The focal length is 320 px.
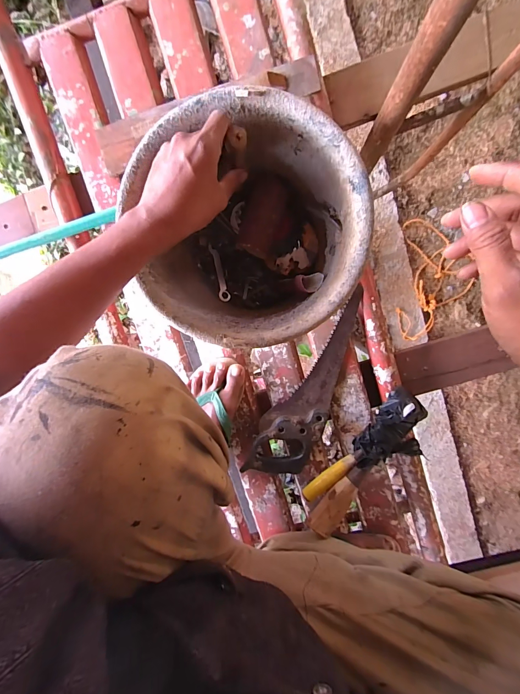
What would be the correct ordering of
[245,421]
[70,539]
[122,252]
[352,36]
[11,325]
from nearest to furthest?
1. [70,539]
2. [11,325]
3. [122,252]
4. [245,421]
5. [352,36]

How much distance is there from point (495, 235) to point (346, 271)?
6.11 inches

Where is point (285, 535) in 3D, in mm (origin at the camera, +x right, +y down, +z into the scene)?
(48, 351, 596)

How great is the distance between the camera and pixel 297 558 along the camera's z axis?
1.333 ft

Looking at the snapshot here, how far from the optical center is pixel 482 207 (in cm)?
22.4

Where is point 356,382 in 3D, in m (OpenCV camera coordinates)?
(0.172, 0.063, 0.573)

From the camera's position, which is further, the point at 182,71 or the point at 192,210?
the point at 182,71

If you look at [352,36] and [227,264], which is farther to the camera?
[352,36]

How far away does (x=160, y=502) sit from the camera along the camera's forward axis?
18.6 cm

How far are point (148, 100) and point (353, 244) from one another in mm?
448

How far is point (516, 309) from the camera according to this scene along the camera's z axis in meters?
0.212

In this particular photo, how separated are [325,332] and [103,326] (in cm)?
39.7

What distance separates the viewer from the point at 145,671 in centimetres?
14.7

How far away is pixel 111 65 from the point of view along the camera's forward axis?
0.541 m

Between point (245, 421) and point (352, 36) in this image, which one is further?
point (352, 36)

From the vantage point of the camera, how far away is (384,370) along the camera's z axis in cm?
56.9

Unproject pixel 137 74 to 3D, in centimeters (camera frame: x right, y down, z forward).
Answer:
(-20.6, -45.7, 53.7)

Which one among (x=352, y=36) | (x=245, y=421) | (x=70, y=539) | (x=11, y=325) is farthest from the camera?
(x=352, y=36)

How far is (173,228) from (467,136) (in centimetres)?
167.7

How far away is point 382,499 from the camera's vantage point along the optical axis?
0.607m

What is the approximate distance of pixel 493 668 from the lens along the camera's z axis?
25.8 centimetres

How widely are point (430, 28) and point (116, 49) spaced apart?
1.594 ft

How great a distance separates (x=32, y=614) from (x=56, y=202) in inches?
25.01
